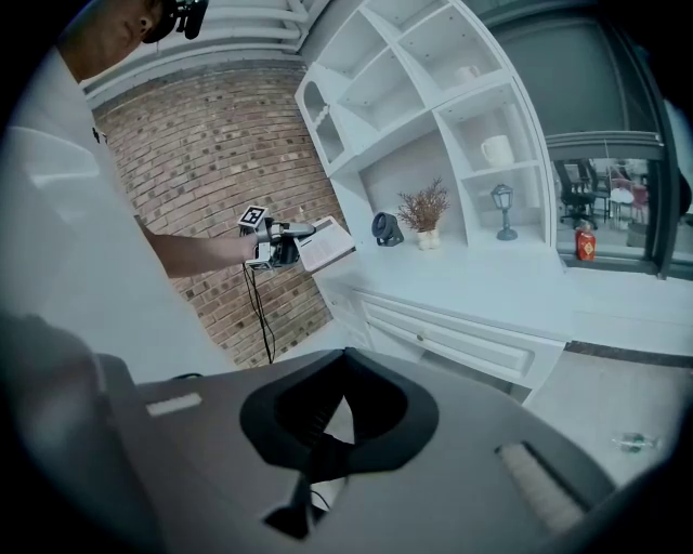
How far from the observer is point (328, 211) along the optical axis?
1109mm

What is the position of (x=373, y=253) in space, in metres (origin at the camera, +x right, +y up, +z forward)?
(0.142, 0.094, 0.898)

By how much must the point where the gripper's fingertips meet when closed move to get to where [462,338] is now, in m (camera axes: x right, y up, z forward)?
(0.261, -0.096, 0.196)

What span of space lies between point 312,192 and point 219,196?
0.575 m

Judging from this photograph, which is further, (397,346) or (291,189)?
(291,189)

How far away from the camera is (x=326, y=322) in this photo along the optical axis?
1156 mm

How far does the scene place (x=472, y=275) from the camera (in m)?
0.371

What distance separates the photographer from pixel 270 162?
857 mm

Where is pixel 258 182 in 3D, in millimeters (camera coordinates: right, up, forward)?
(-529, 525, 836)

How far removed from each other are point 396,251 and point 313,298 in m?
0.628

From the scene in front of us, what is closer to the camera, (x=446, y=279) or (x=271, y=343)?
(x=446, y=279)

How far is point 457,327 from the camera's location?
304 mm

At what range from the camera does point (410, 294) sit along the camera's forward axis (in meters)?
0.415

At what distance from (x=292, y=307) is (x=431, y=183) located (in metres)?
1.090

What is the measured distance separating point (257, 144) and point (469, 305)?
4.214 ft

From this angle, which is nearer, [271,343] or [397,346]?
[397,346]

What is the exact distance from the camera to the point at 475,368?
29.1cm

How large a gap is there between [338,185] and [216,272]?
89.1 cm

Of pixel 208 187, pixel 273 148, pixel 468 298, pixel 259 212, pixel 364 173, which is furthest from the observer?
pixel 364 173

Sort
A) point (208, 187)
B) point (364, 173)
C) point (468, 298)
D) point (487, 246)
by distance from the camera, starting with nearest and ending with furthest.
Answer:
point (468, 298)
point (487, 246)
point (208, 187)
point (364, 173)

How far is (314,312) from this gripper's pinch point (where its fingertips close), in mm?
1043

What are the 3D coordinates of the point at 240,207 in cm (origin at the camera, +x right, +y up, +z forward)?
(-60.3, 36.0, 80.1)

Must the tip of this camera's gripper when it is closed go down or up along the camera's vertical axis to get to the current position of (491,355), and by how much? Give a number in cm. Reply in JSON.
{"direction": "down", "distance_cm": 12.4}

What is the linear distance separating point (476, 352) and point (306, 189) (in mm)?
1159

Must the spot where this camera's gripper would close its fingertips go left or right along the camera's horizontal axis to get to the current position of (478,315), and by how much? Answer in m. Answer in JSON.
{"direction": "right", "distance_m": 0.257}

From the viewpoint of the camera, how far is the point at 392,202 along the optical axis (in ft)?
3.295

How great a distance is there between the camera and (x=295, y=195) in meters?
0.968
